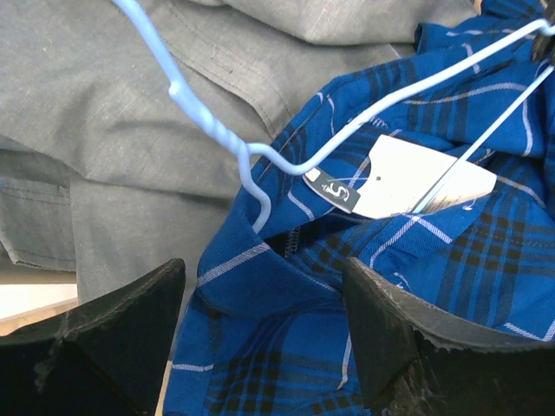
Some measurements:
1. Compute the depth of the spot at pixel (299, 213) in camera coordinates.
18.4cm
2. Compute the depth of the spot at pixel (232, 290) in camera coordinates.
13.9cm
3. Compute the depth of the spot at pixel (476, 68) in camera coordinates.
22.6cm
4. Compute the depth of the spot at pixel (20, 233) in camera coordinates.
17.2cm
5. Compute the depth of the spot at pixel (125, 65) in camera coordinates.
22.1cm
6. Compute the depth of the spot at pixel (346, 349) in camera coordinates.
18.2cm
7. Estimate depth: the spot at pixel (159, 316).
11.6cm
